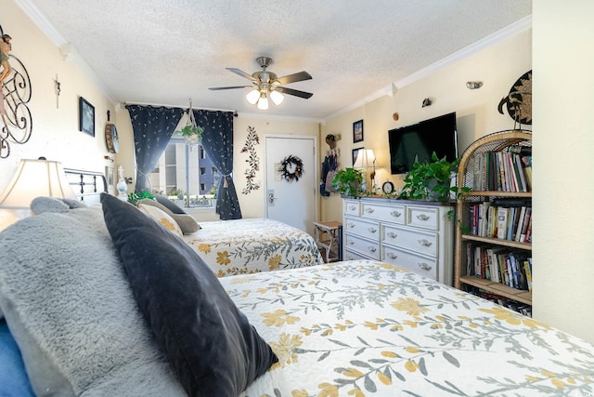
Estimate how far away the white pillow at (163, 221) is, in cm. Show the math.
Edge pixels: (138, 204), (183, 235)
Physical size ≈ 46.2 cm
Size in pixels = √((183 − 138)² + (235 − 204)²) = 55 px
Focal length ≈ 270 px
Depth = focal length × physical size ÷ size in pixels = 270 × 46.2 ÷ 55 = 226.8 cm
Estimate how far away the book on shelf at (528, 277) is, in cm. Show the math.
Edge pixels: (528, 257), (529, 292)
Physical size ≈ 24.9 cm
Size in pixels = √((529 − 528)² + (292 − 257)²) = 35 px
Depth = focal length × physical size ÷ size in pixels = 270 × 24.9 ÷ 35 = 192.1 cm
